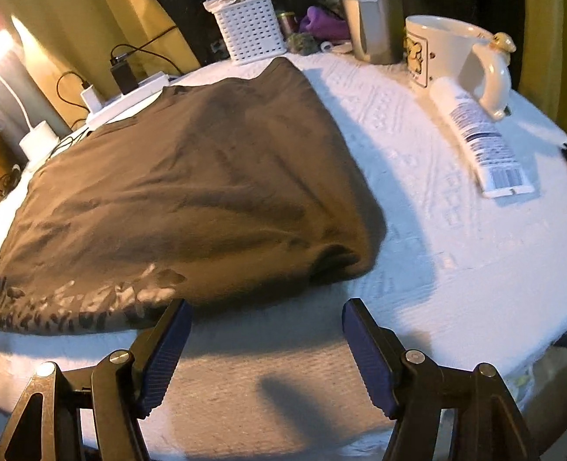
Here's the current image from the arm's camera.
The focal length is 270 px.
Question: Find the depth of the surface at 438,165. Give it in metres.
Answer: 0.168

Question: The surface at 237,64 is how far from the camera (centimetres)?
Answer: 39.7

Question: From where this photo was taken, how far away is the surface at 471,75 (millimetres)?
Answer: 172

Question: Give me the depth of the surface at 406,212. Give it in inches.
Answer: 5.9

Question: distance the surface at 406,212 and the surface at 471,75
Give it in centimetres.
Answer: 17.0

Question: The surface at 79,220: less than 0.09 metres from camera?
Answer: no

